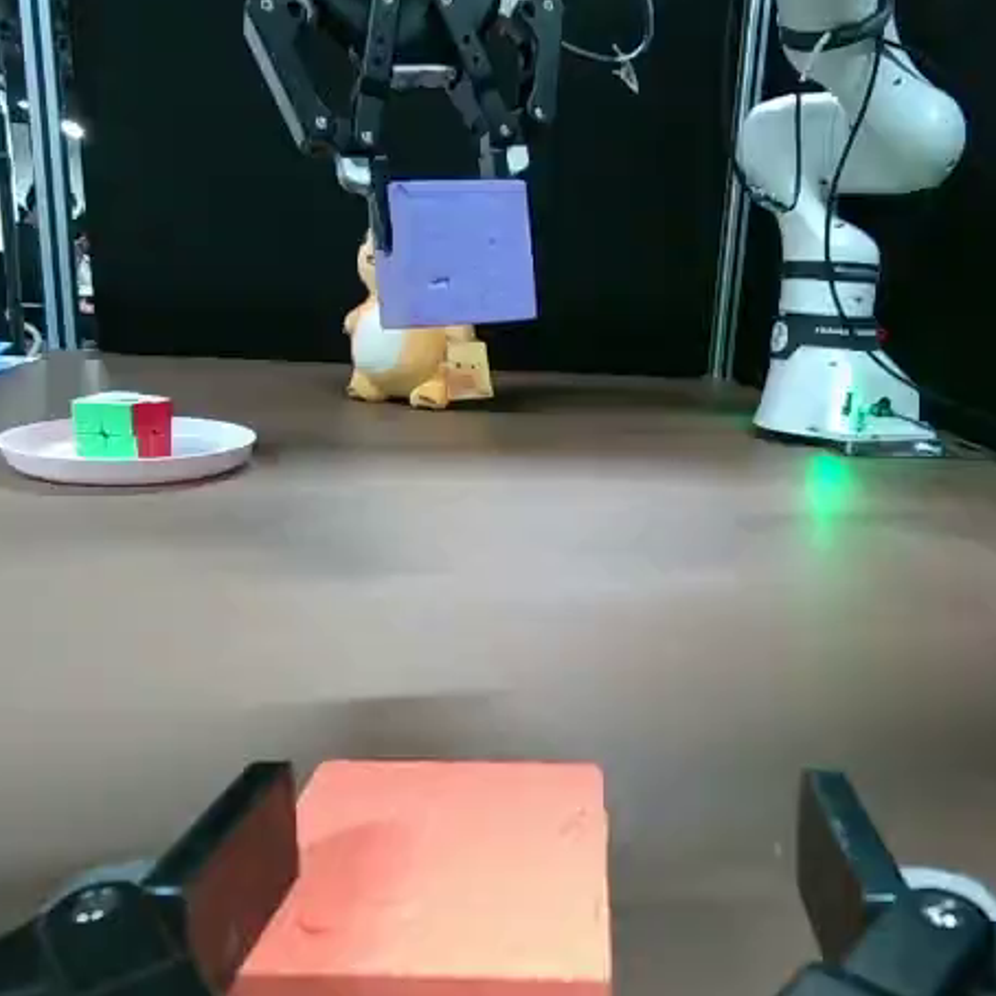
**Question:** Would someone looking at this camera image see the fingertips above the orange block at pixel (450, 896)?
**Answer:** Yes.

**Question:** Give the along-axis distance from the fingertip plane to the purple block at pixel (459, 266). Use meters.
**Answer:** Looks like 0.222 meters.

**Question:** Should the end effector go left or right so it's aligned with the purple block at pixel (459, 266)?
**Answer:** I'm going with left.

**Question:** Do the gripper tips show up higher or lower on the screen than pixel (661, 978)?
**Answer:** In the image, the gripper tips appear higher than pixel (661, 978).

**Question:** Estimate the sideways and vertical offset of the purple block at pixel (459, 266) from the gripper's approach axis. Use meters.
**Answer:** It's 0.054 meters left and 0.124 meters up in the gripper's frame.

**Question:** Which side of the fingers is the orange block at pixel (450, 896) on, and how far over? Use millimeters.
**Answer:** 16 millimeters left.

